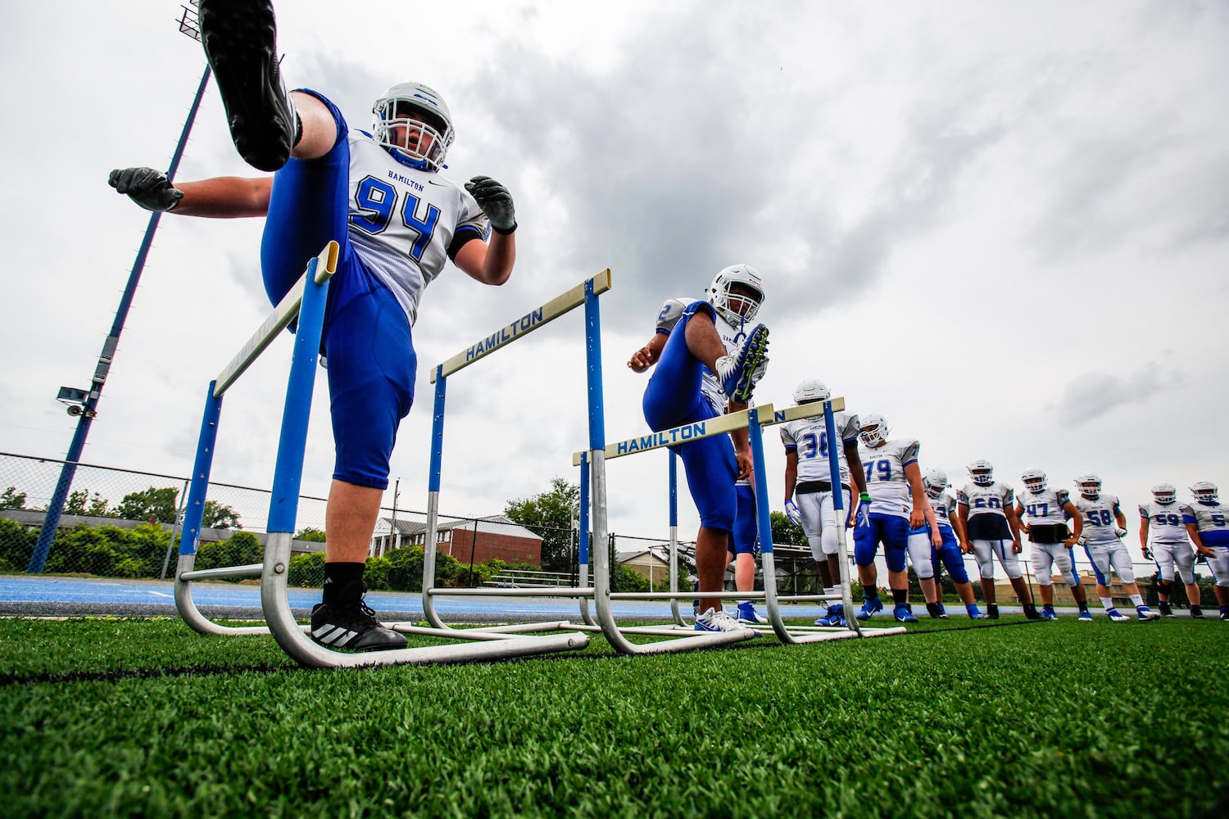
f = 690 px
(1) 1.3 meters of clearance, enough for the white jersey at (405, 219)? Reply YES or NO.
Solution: YES.
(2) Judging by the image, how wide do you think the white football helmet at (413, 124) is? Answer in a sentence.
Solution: The white football helmet at (413, 124) has a width of 0.25 meters.
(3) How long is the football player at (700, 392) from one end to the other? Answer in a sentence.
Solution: The estimated length of the football player at (700, 392) is 1.67 meters.
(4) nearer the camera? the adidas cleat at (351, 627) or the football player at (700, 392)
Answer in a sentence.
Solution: From the camera's viewpoint, the closer of the adidas cleat at (351, 627) and the football player at (700, 392) is the adidas cleat.
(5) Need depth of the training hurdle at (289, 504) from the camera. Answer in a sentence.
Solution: The distance from the camera to the training hurdle at (289, 504) is 1.58 meters.
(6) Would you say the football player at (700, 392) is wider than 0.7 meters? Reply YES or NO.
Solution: NO.
